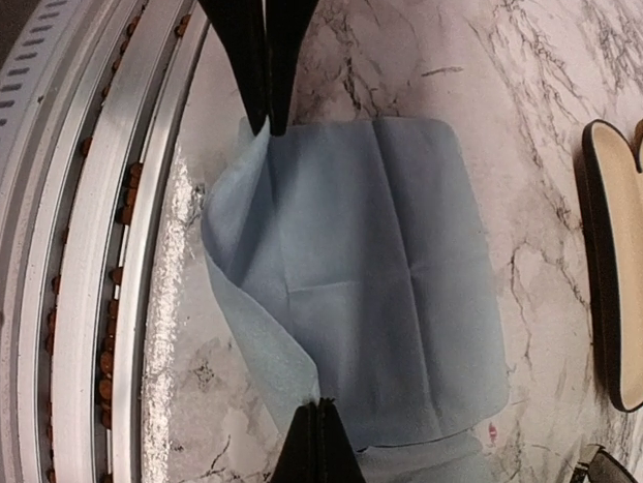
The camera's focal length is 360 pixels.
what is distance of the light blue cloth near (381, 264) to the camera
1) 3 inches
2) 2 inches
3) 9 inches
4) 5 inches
4

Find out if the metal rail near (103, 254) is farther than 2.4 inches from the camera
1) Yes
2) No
1

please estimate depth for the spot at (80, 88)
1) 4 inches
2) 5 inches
2

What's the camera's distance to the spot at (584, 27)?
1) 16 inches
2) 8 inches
2

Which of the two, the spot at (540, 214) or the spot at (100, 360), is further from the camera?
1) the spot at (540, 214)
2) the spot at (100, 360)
1

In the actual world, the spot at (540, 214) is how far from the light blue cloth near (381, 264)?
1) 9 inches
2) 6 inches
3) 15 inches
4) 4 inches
4

